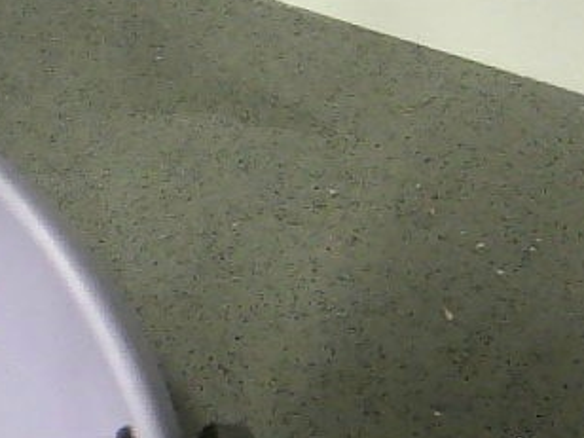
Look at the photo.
**Let me know the depth of pixel <116, 71>. Measure in inches.**
Estimated at 24.4 inches.

**the depth at pixel <505, 321> (inches)?**
Depth: 20.4 inches.

**camera to pixel <40, 359> longer than camera to pixel <440, 118>?**
No

**Give me the depth of pixel <182, 217>. Measure in inches.**
Roughly 21.7 inches from the viewpoint.

**Please tell me the depth of pixel <492, 222> as seen from the camera. Measure in inches.**
The camera is 21.9 inches from pixel <492, 222>.

**What's the depth of pixel <306, 203> in this frame (inches)?**
It's about 22.1 inches away.

**Distance, pixel <116, 71> to pixel <40, 359> (inches)?**
Estimated: 19.7 inches.

**how far is it pixel <492, 222> to pixel <306, 203>
Measure in inches.**
Best guess: 4.2 inches.

